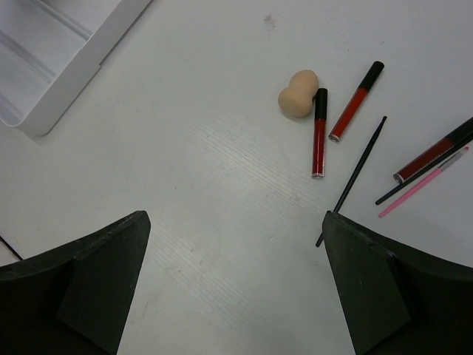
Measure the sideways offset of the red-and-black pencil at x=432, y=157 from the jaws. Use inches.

Right 8.1 in

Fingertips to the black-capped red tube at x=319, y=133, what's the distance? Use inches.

Roughly 8.3 in

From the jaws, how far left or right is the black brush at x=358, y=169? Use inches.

Right 5.3 in

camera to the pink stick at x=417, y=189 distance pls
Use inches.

Roughly 12.0 in

